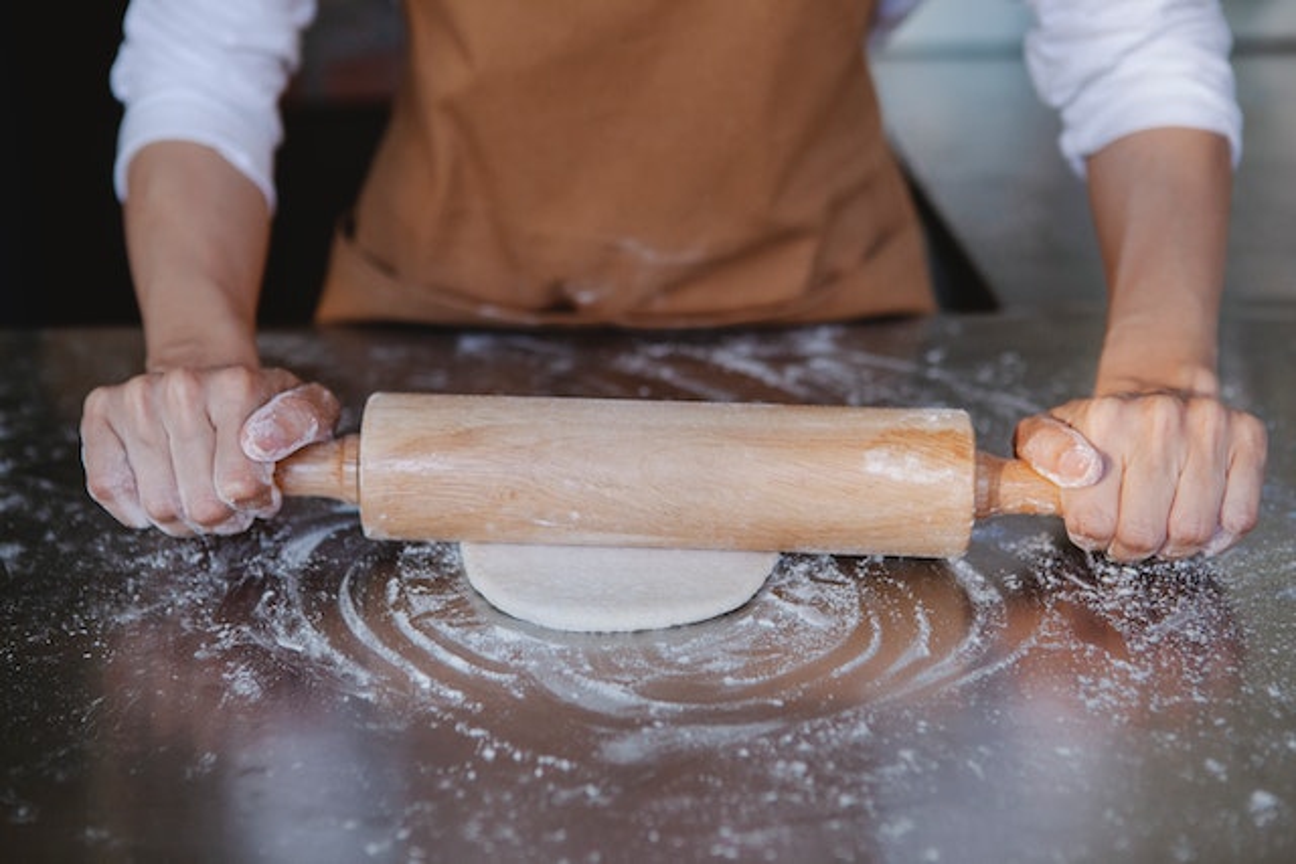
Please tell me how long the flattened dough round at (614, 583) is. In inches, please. around 4.7 in
